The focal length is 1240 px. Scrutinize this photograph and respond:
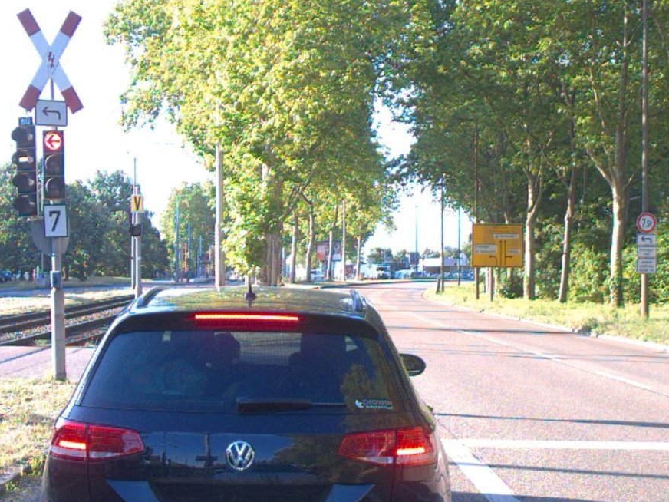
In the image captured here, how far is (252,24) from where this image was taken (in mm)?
34982

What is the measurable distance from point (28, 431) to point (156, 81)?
53318 millimetres

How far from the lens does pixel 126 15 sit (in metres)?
57.9

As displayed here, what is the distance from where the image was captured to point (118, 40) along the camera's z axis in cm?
6268

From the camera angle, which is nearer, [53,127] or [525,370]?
[53,127]

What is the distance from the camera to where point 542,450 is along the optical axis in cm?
1122

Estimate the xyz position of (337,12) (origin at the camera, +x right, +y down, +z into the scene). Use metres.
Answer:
(0.10, -6.53, 35.81)

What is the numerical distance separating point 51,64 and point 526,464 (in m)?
8.18

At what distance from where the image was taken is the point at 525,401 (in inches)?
618

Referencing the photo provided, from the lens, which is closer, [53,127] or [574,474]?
[574,474]

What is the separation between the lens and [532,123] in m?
71.9

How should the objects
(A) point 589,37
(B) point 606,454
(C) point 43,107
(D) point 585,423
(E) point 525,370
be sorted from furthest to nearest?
(A) point 589,37
(E) point 525,370
(C) point 43,107
(D) point 585,423
(B) point 606,454

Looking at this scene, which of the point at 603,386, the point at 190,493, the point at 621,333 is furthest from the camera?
the point at 621,333

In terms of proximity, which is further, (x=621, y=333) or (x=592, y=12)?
(x=592, y=12)

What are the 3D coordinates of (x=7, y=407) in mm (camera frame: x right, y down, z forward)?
(-3387, 1537, 12699)

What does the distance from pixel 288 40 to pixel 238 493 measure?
99.5 ft

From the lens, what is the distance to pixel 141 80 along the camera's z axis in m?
61.8

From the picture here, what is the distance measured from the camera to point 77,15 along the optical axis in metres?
15.6

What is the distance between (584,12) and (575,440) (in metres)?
40.5

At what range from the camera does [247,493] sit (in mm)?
4699

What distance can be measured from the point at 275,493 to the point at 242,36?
32.7 m

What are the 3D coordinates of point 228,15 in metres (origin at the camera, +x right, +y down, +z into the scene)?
(-3.17, -6.63, 36.80)

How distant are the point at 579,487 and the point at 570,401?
6.61 metres
